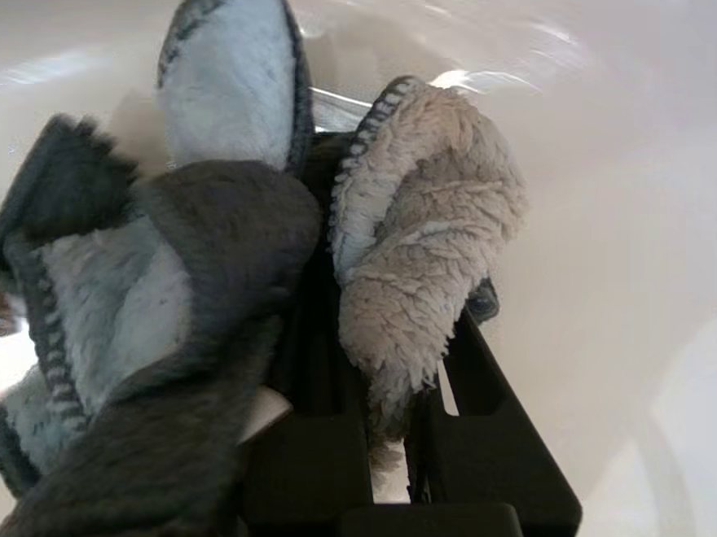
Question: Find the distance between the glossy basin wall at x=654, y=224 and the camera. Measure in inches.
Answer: 5.3 inches

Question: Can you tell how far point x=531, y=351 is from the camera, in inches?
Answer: 5.4 inches

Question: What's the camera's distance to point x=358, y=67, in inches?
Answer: 5.2 inches

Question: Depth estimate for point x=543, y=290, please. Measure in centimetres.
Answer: 13.6 centimetres

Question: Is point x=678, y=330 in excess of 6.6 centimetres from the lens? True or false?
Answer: true

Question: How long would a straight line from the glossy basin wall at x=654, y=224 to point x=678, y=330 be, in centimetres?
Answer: 2.8 centimetres

